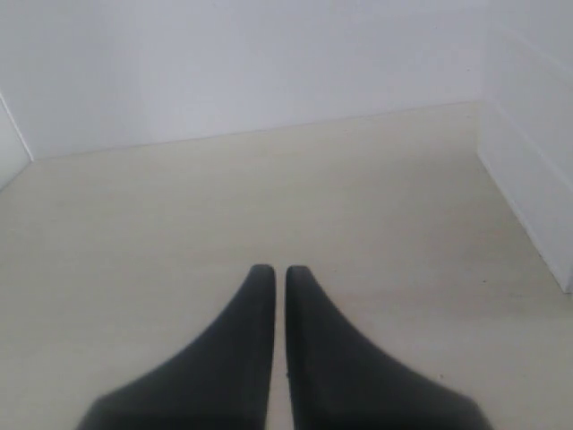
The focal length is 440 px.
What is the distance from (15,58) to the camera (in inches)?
20.03

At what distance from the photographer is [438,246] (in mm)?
351

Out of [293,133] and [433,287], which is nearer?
[433,287]

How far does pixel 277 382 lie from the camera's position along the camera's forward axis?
271 millimetres

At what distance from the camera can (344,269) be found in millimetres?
343

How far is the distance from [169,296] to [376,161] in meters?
0.253

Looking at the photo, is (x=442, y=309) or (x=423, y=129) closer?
(x=442, y=309)

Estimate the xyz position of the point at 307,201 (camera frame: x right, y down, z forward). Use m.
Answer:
(0.022, 0.006, 0.427)

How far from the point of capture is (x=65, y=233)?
438 mm

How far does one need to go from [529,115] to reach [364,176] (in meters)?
0.159

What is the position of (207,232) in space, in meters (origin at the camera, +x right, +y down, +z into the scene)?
(-0.072, 0.034, 0.406)

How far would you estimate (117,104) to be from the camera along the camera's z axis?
543 millimetres

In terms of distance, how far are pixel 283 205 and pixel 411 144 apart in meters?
0.170

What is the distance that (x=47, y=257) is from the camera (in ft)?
1.342

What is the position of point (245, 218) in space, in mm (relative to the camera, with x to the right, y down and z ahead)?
(-37, 22, 417)

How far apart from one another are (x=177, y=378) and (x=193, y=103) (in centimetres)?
51.1

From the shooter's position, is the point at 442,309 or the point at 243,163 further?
the point at 243,163

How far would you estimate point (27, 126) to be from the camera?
1.817 ft

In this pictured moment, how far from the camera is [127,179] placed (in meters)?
0.518

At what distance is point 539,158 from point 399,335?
16.8cm

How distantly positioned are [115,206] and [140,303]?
0.161m
